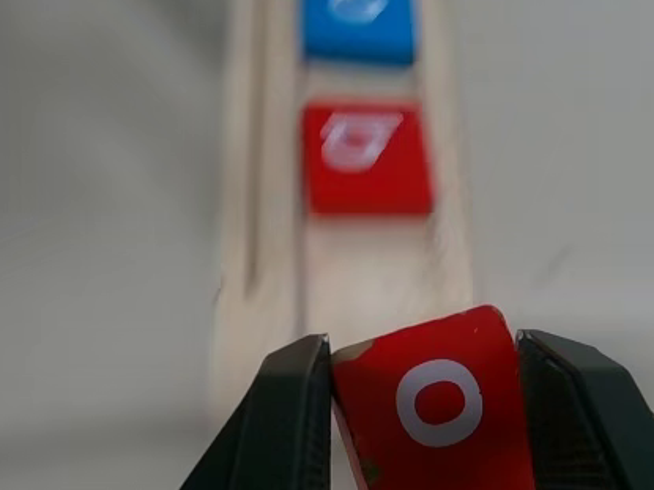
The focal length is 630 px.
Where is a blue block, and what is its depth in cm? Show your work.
Location: (356, 3)
Opposite edges: (303, 11), (412, 11)
Apparent size = 412 − 303 = 109 px
Real size ≈ 3.0 cm
Distance from the camera = focal length × real size ÷ apparent size = 630 × 3.0 ÷ 109 = 17.3 cm
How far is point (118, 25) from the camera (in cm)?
16.5
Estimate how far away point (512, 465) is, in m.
0.10
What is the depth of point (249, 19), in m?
0.17
